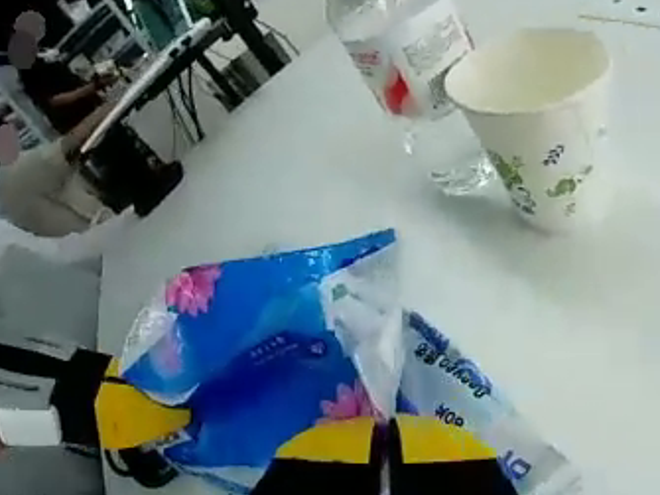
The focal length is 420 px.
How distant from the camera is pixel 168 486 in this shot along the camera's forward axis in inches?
8.86

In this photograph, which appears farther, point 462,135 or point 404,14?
point 462,135

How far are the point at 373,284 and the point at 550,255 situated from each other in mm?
89

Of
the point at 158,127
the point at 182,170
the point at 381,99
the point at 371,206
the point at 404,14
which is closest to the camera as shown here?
the point at 404,14

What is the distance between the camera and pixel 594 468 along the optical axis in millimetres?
112

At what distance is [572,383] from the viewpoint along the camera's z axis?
0.449ft

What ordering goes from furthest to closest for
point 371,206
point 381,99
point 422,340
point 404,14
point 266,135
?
1. point 266,135
2. point 371,206
3. point 381,99
4. point 422,340
5. point 404,14

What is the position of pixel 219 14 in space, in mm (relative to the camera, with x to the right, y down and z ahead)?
(-213, -420, 659)

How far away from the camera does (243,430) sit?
0.558 feet

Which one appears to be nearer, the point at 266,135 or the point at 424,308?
the point at 424,308

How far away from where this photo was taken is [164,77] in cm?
57.6

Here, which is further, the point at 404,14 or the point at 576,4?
the point at 576,4

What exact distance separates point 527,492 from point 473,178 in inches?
6.85

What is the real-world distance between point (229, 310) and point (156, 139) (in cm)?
188.5

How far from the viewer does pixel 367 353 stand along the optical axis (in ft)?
0.44

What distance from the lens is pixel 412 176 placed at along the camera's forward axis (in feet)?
0.90

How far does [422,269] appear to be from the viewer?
220mm

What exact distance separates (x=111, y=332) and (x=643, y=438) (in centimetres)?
46.8

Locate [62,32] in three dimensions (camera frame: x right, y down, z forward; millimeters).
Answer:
(-3195, -2397, 3605)

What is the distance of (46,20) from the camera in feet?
11.22

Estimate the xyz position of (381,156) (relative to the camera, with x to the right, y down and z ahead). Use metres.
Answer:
(0.039, -0.069, 0.312)

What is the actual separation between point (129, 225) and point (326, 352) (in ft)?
1.82

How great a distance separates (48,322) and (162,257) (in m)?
0.18
